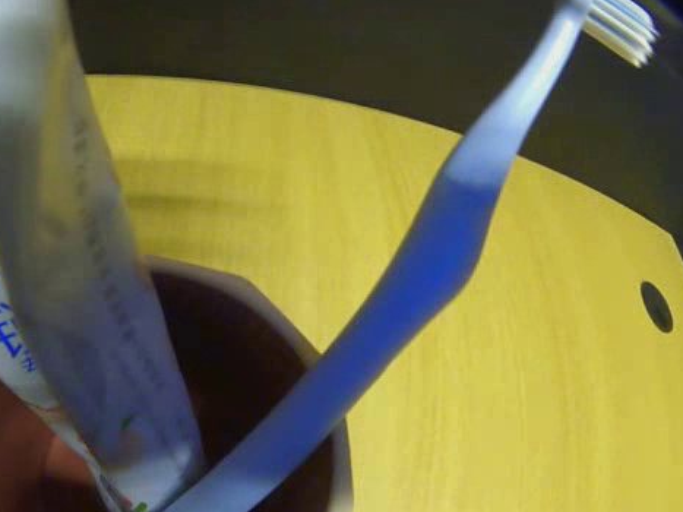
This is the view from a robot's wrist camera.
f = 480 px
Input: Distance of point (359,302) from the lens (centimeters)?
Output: about 26.6 centimeters
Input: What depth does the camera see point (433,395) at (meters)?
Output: about 0.249 meters
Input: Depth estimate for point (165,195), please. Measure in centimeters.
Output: about 26.7 centimeters
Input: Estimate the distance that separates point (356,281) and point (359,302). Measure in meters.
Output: about 0.014 meters
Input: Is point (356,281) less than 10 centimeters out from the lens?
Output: no
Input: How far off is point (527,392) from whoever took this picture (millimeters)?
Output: about 277 millimeters
